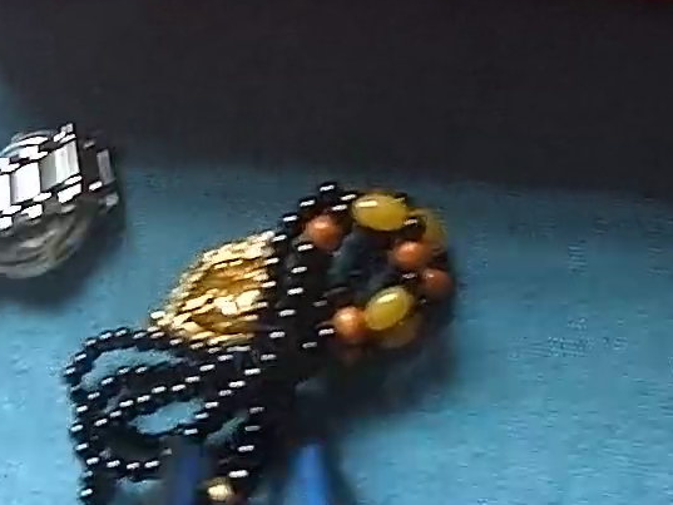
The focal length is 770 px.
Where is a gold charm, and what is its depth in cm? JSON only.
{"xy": [216, 300], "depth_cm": 13.4}
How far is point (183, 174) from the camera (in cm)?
14.7
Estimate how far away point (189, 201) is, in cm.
14.5
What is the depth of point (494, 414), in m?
0.122
